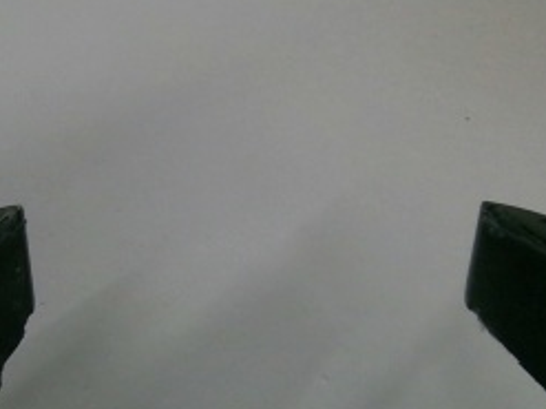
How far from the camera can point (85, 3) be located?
185 mm

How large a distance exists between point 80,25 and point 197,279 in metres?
0.116

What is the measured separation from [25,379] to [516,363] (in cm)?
12.6

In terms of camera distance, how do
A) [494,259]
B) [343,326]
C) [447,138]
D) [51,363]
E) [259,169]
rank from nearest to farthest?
[494,259], [51,363], [343,326], [259,169], [447,138]

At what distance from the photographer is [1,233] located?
73mm

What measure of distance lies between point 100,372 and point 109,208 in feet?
0.154

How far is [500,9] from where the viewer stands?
23.2 centimetres

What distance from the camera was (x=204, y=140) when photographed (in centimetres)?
15.8

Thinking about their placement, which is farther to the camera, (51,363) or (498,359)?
(498,359)

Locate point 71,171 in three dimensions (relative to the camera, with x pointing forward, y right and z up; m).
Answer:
(0.142, -0.063, 0.010)

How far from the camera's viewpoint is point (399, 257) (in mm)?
148

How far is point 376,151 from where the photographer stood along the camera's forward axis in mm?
169

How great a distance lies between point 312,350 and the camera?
0.128 m

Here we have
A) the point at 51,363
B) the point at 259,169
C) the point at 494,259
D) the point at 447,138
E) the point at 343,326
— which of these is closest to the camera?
the point at 494,259

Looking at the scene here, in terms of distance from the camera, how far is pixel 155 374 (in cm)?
11.6

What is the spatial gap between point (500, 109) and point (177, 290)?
5.53 inches

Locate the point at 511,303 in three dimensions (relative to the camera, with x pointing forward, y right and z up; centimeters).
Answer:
(8.7, 3.9, -1.7)

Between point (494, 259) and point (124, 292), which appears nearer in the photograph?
point (494, 259)

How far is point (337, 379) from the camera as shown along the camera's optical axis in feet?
0.410

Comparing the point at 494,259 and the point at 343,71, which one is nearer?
the point at 494,259

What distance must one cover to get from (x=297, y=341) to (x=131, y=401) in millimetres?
44

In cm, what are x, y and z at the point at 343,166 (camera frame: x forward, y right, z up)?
(16.3, 2.2, 1.2)
